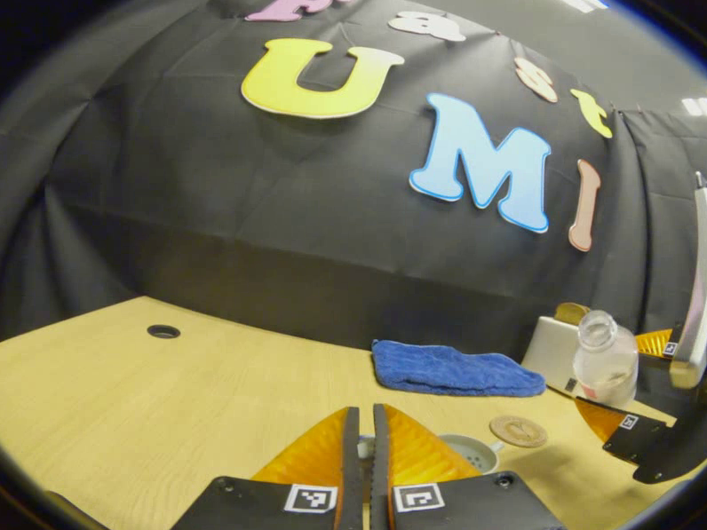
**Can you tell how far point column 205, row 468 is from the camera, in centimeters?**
14.5 cm

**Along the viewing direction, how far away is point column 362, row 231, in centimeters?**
54.4 cm

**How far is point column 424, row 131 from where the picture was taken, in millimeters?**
553 mm

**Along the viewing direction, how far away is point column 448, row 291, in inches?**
22.8 in

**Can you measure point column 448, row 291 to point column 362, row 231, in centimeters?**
23.3 cm

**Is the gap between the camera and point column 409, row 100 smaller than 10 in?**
nope

